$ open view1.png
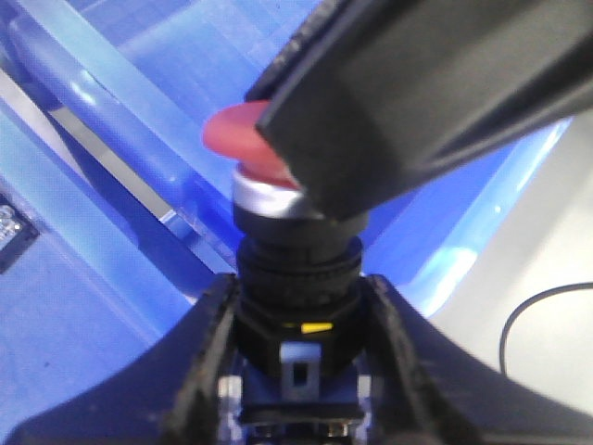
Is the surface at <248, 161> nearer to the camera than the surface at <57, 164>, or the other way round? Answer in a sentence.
Looking at the surface at <57, 164> and the surface at <248, 161>, the camera sits closer to the surface at <248, 161>.
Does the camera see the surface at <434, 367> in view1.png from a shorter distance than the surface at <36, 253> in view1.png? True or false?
true
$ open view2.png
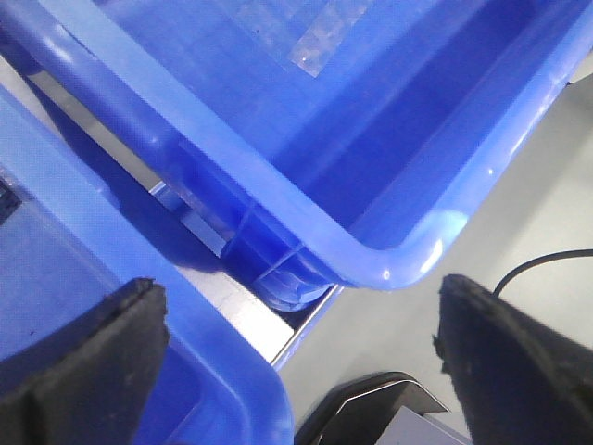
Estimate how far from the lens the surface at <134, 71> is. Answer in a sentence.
Relative to the camera, the surface at <134, 71> sits at a depth of 0.182m.
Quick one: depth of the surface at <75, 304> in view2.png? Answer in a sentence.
From where the picture was taken, the surface at <75, 304> in view2.png is about 0.302m away.
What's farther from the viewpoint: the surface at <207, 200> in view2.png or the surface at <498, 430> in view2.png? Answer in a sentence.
From the camera's viewpoint, the farther of the surface at <207, 200> in view2.png and the surface at <498, 430> in view2.png is the surface at <207, 200> in view2.png.
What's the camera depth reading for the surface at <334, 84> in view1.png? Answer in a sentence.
The estimated depth of the surface at <334, 84> in view1.png from the camera is 0.077m.
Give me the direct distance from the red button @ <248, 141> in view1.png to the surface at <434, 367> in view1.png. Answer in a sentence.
Taking depth into account, the red button @ <248, 141> in view1.png and the surface at <434, 367> in view1.png are 0.051m apart.
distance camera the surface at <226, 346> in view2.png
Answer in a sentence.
Relative to the camera, the surface at <226, 346> in view2.png sits at a depth of 0.159m.
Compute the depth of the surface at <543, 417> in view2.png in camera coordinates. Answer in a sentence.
The image puts the surface at <543, 417> in view2.png at a depth of 0.072m.
